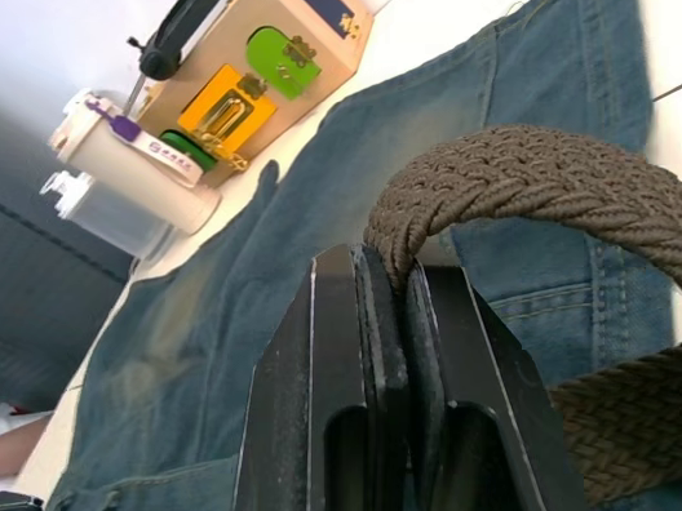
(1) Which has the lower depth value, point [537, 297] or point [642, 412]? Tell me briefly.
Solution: It's point [642, 412].
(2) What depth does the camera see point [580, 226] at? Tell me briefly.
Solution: About 6.7 cm from the camera.
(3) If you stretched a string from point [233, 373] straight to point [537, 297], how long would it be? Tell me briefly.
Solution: Estimated: 20.5 cm.
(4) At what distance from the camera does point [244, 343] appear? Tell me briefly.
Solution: Depth: 32.6 cm.
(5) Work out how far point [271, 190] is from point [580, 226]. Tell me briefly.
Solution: 42.9 cm or so.
